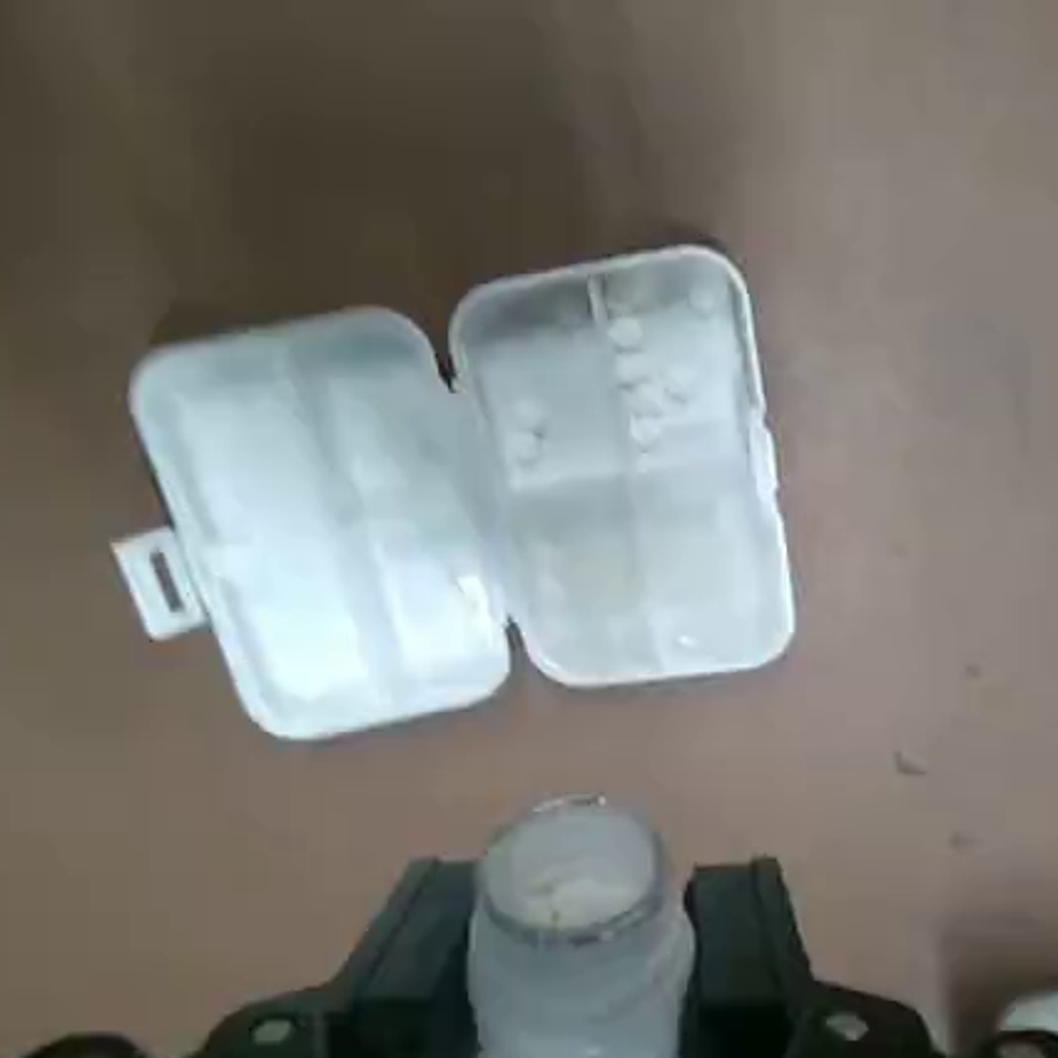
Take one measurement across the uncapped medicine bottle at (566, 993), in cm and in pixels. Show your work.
Real span ~ 2.6 cm
Edges: (469, 993), (685, 993)
Span in the image = 685 - 469 = 216 px
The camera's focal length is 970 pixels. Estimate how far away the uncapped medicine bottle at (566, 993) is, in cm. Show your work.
Distance from the camera = focal length * real span / span in the image = 970 * 2.6 / 216 = 11.7 cm
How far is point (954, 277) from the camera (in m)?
0.24
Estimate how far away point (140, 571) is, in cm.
23.9
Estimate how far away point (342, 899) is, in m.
0.32
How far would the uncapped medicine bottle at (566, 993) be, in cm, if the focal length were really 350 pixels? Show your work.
Distance from the camera = focal length * real span / span in the image = 350 * 2.6 / 216 = 4.2 cm
